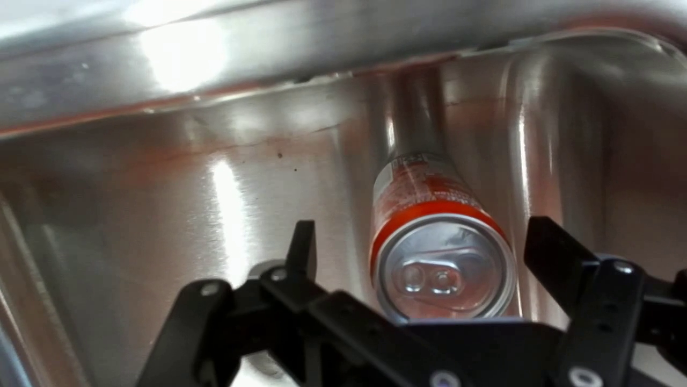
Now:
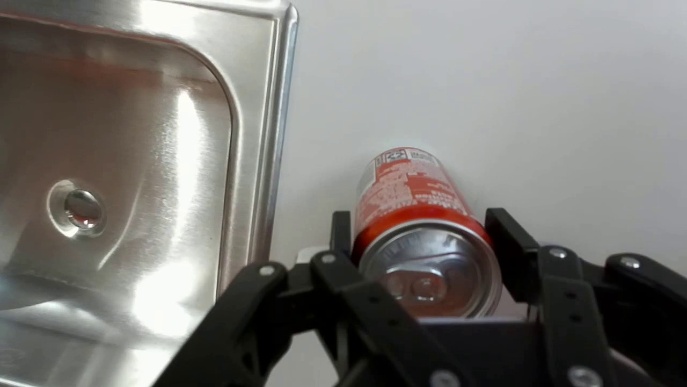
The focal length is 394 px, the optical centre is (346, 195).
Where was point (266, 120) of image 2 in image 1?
out of view
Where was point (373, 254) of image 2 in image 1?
moved
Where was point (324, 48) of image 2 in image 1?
out of view
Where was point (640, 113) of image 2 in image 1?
out of view
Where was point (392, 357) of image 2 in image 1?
on the gripper
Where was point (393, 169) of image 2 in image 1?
moved
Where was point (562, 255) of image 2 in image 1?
on the gripper
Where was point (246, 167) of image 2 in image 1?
out of view
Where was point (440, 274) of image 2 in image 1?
moved
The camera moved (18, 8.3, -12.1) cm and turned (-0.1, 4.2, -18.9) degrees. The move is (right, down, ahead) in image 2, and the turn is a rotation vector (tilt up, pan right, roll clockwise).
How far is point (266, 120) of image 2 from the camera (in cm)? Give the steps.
Same point in image 1: out of view, so can't triangulate
Estimated depth ≈ 24.6 cm
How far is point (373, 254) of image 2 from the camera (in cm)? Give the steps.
Same point in image 1: it moved, so can't triangulate
Estimated depth ≈ 14.1 cm
